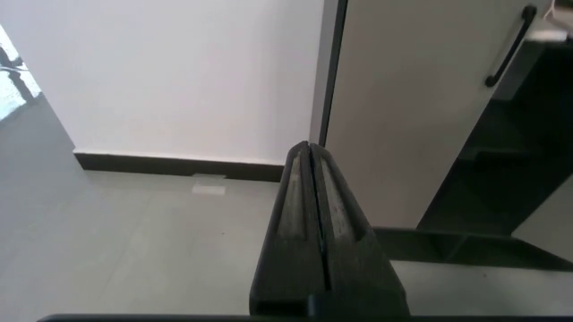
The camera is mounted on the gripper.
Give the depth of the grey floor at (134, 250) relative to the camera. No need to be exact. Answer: 574mm.
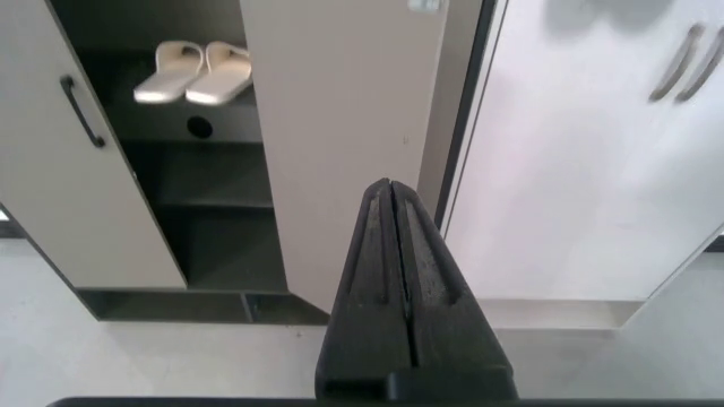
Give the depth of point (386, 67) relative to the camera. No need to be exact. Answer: 270mm.
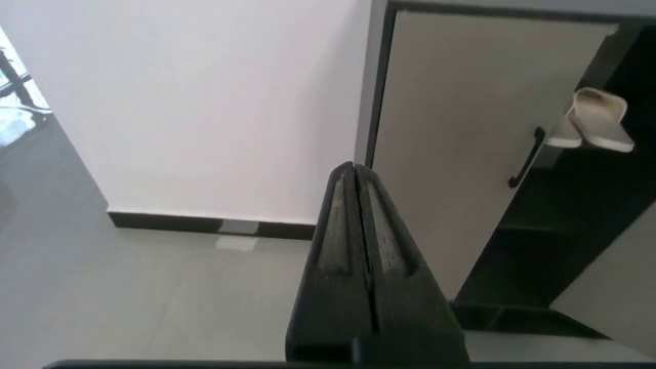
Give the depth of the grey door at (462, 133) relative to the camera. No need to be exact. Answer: 352mm.
